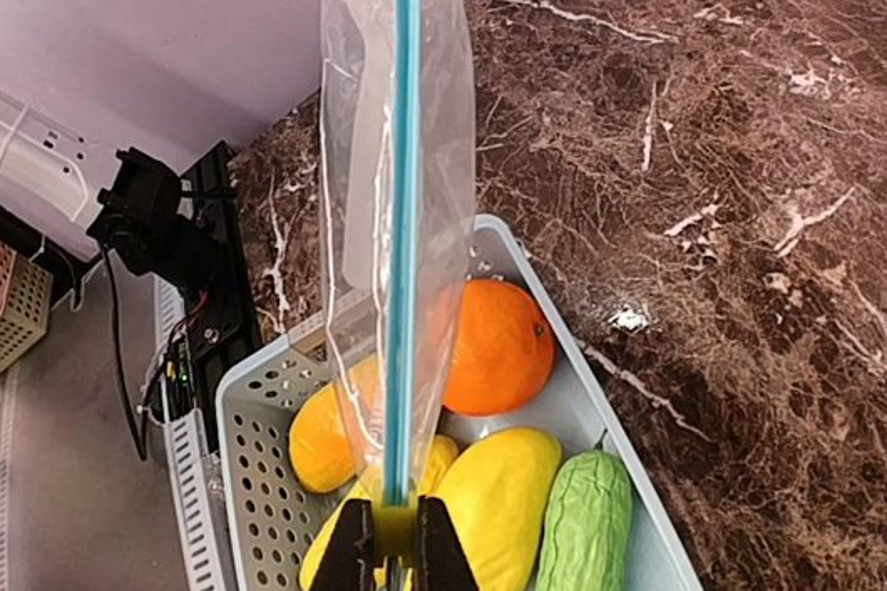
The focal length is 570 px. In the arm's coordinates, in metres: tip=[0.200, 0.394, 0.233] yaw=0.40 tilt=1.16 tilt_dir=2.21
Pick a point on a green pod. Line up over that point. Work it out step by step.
Green pod: at (588, 511)
Spot straight below the gripper: (394, 523)
Gap right in the picture ≈ -0.001 m
Gap up in the picture ≈ 0.024 m
Picture right, in the arm's axes = (cos(yaw), sin(yaw)) = (cos(0.40), sin(0.40)) = (0.921, 0.389)
Picture up, in the arm's axes = (-sin(yaw), cos(yaw)) = (-0.389, 0.921)
Move = gap right × picture right + gap up × picture up = -0.001 × (0.921, 0.389) + 0.024 × (-0.389, 0.921) = (-0.010, 0.022) m
Target = tip + move = (0.200, 0.394) + (-0.010, 0.022) = (0.190, 0.416) m
Length of the move = √((-0.010)² + 0.022²) = 0.024 m
Lined up before moving (within 0.02 m)? 0.024 ≥ 0.02, so no
